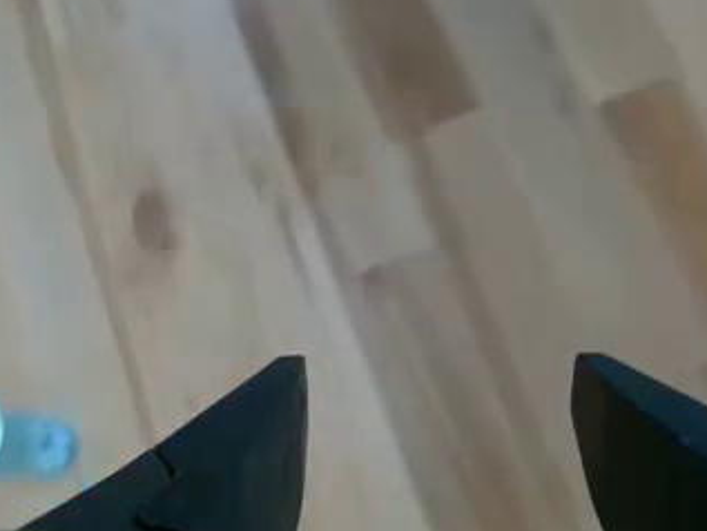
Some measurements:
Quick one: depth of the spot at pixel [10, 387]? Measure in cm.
around 30.6cm
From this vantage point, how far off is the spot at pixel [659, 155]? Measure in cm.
around 29.9cm
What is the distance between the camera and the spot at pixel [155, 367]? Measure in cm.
around 30.1cm
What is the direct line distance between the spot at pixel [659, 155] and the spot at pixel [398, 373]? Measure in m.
around 0.143m
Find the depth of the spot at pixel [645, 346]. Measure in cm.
around 27.7cm
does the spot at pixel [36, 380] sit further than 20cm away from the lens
yes
